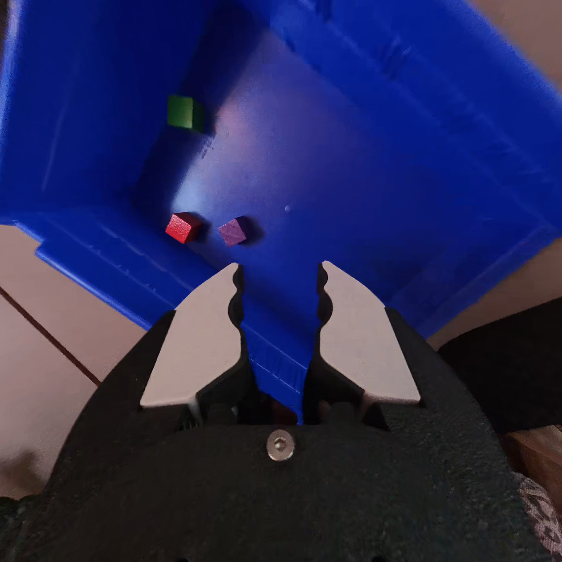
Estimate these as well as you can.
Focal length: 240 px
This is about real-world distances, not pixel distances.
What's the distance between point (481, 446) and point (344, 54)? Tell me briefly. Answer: The distance is about 7.6 inches.
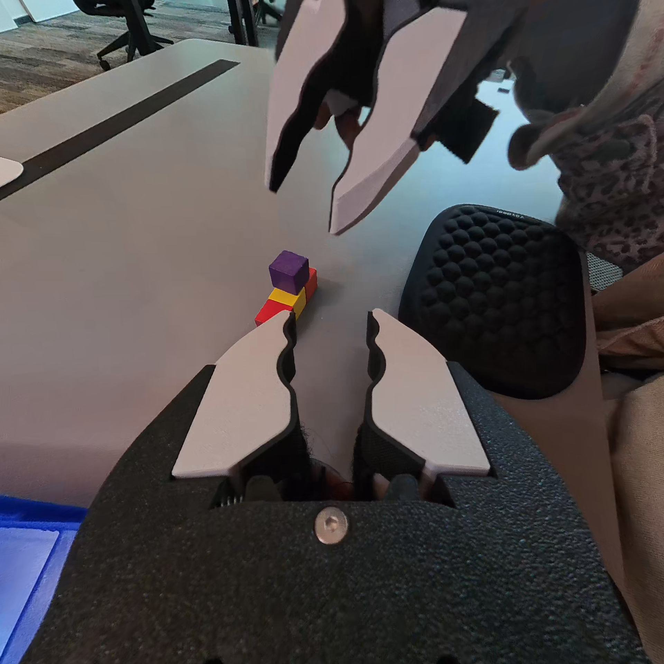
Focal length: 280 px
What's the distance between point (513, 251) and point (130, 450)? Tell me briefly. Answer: The distance is about 10.6 inches.
